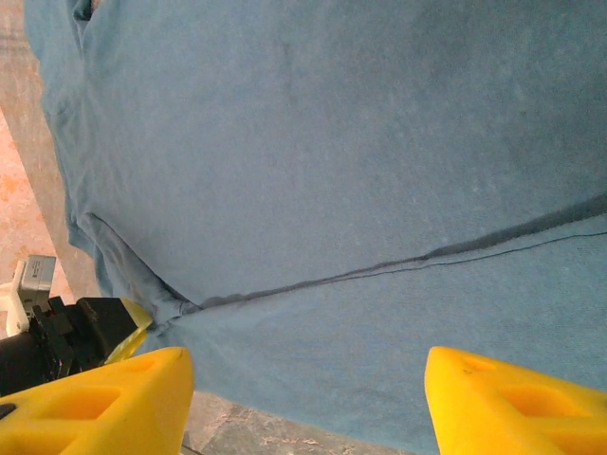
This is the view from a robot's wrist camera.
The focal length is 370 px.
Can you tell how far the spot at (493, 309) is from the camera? Roughly 15.8 centimeters from the viewpoint.
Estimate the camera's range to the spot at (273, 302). Close to 25.9 centimeters.
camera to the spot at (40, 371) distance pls The camera is 28.2 centimeters from the spot at (40, 371).
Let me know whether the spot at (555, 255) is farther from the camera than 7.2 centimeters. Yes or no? yes
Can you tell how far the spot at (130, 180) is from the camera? About 36.3 centimeters from the camera.
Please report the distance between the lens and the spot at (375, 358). About 21.1 centimeters from the camera.
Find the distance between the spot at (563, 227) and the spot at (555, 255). They're about 1.2 centimeters apart.
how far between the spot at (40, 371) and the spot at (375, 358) Around 25.7 centimeters.
